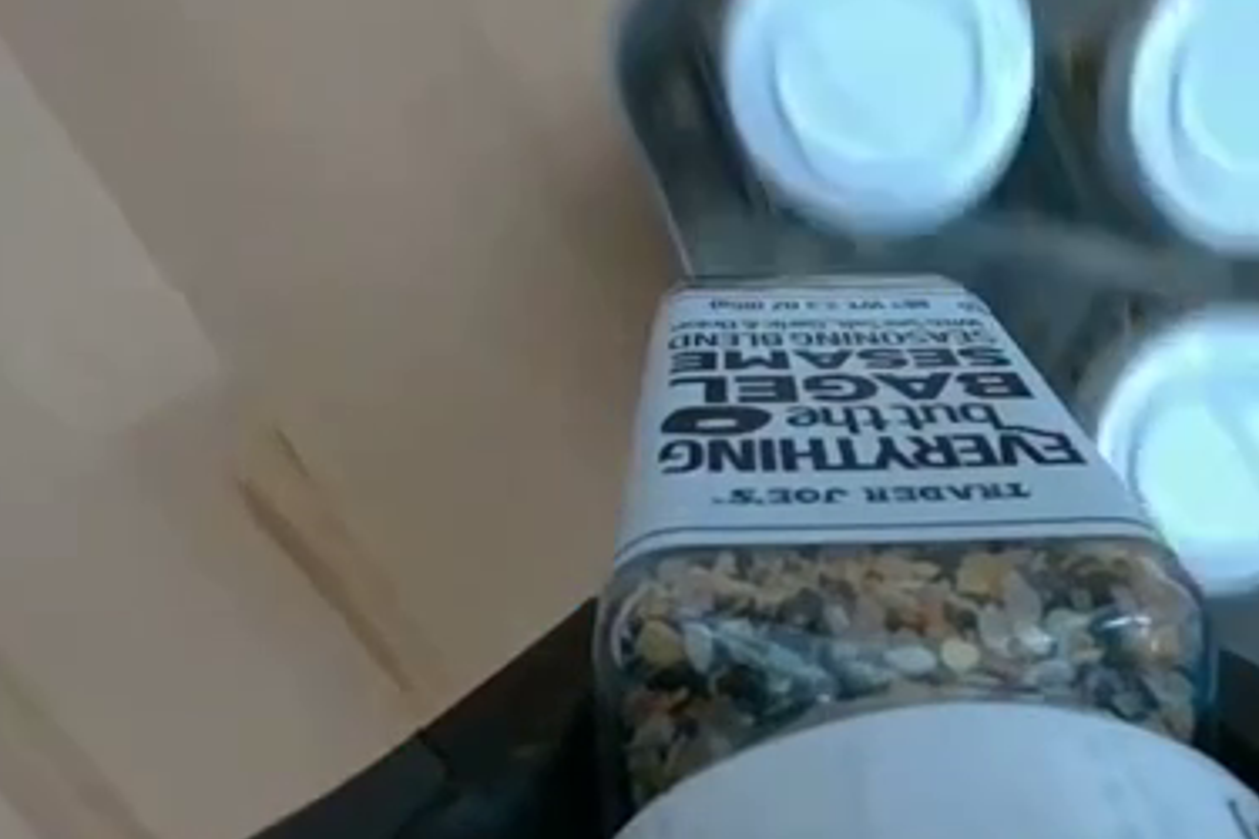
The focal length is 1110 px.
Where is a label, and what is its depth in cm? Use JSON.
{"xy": [854, 414], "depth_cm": 9.8}
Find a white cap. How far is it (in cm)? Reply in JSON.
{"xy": [877, 28], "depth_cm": 15.9}
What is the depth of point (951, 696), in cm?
7.2
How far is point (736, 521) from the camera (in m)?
0.08
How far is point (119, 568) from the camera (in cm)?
29.0
